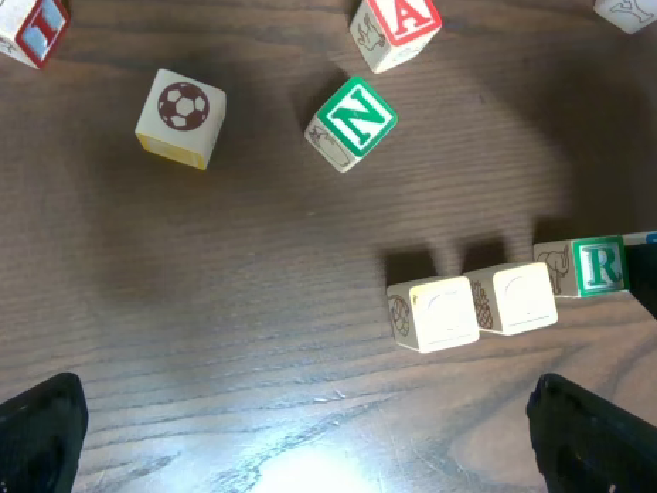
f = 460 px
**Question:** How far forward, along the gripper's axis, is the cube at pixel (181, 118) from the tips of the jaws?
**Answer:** 4.9 inches

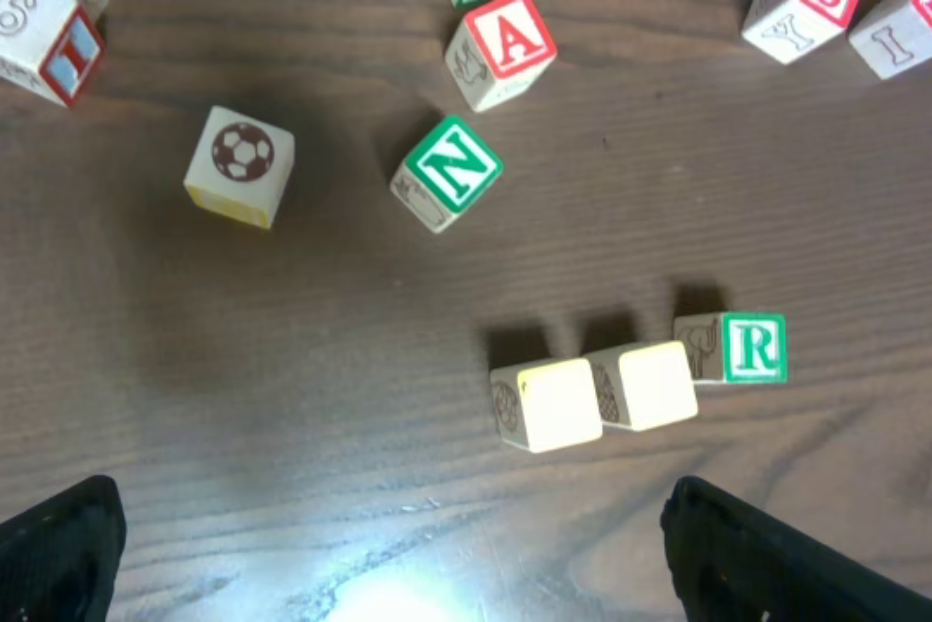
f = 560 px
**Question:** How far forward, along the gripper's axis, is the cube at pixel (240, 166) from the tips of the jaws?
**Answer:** 4.9 inches

